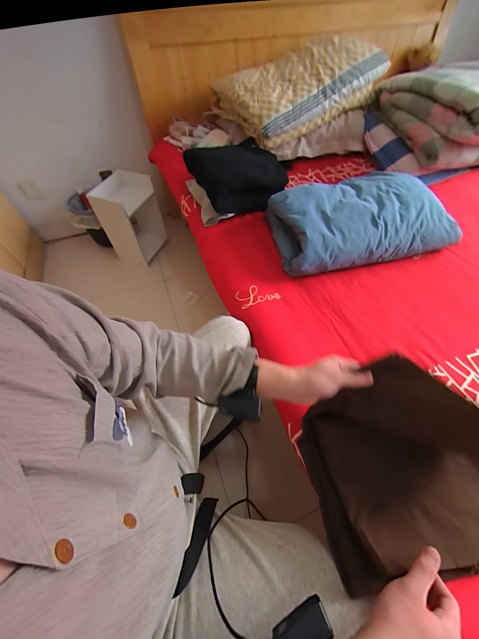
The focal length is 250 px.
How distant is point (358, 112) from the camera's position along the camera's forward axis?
126.3 centimetres

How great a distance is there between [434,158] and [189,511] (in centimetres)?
150.3

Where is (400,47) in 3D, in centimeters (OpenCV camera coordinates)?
(112.5, -189.9, 171.6)

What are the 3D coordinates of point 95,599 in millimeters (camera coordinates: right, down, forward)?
(-107, 208, 183)

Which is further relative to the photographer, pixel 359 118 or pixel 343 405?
pixel 359 118

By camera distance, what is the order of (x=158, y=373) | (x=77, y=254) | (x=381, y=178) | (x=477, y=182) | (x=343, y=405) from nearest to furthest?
(x=158, y=373), (x=343, y=405), (x=381, y=178), (x=477, y=182), (x=77, y=254)

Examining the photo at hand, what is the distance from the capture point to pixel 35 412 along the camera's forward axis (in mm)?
196

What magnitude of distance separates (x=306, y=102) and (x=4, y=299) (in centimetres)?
149.5

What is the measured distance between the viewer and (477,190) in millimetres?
1115

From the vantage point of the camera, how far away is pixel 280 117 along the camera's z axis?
112.7cm

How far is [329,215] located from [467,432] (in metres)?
0.63

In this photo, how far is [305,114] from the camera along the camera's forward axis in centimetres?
114.6

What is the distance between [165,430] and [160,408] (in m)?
0.05

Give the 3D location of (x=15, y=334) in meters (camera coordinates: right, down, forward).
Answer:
(-0.186, 0.012, 0.204)

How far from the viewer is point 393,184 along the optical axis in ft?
2.83

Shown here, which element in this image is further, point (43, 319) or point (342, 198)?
point (342, 198)

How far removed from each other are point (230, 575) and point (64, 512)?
34.8cm

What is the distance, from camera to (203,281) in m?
1.36

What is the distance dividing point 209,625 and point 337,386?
0.39 meters

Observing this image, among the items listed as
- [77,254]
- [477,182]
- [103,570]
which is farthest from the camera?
[77,254]

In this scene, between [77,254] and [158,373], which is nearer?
[158,373]

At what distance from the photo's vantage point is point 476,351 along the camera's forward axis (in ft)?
2.05

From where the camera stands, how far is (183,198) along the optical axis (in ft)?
3.24
